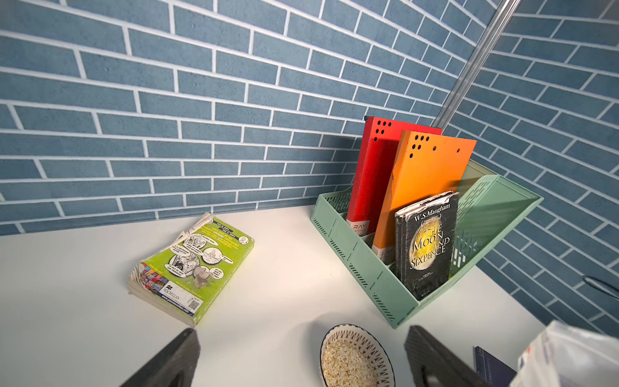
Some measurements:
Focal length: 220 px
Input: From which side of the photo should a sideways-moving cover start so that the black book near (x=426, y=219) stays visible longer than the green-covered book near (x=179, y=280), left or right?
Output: left
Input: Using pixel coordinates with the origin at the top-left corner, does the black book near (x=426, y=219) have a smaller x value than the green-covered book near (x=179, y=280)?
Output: no
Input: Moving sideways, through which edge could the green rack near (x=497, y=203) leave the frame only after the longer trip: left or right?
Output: left
